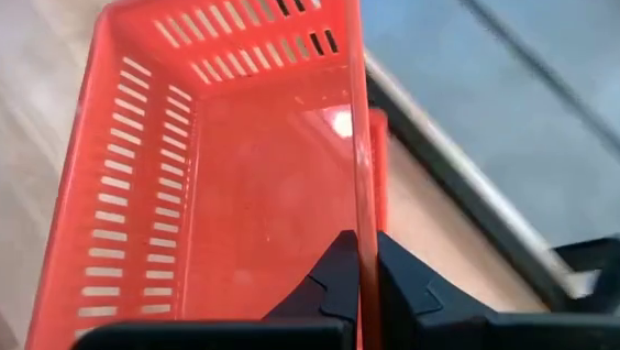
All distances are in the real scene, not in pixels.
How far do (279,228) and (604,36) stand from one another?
214.6 centimetres

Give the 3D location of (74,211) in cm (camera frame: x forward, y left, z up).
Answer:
(14.5, 9.3, -1.5)

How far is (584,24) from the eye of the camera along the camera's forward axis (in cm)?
164.1

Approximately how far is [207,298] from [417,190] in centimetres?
21.9

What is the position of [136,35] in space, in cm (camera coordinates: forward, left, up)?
(18.4, 8.6, 6.9)

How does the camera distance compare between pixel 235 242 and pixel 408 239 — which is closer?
pixel 235 242

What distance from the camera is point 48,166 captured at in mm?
293

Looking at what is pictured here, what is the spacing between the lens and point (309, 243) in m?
0.17

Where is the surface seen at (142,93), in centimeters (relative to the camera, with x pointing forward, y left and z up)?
(18.4, 8.4, 4.1)

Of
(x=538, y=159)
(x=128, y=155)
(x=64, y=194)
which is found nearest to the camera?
(x=64, y=194)

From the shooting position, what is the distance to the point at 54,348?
13.1 cm

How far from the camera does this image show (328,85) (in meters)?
0.19

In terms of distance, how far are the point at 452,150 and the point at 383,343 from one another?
0.29 meters

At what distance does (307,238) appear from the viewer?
0.556 feet

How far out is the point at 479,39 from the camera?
152.6 cm

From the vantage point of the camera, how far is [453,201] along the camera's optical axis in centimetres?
33.0

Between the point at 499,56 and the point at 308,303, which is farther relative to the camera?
the point at 499,56

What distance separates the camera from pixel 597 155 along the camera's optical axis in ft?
4.49

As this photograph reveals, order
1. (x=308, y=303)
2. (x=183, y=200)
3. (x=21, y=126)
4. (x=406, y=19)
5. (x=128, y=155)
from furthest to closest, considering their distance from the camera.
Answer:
(x=406, y=19) > (x=21, y=126) > (x=183, y=200) > (x=128, y=155) > (x=308, y=303)

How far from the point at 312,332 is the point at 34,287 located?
1.003 feet

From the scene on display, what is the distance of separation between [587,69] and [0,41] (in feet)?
6.48

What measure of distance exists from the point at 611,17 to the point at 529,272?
2066 mm

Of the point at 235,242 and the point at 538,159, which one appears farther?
the point at 538,159
